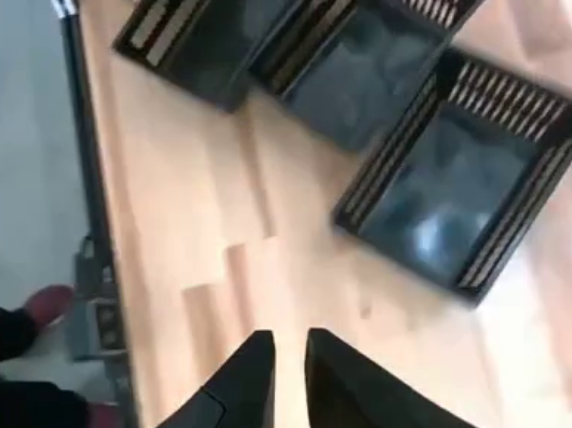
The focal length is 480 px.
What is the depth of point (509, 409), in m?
0.334
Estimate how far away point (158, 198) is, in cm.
42.0
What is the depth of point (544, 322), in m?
0.337
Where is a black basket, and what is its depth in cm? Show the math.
Pixel: (461, 174)
Opposite edges: (402, 263), (522, 79)
Size in the image = sqrt((522 - 402)^2 + (263 - 79)^2) = 220 px
True size ≈ 16.9 cm
Depth = focal length * true size / size in the image = 480 * 16.9 / 220 = 36.9 cm
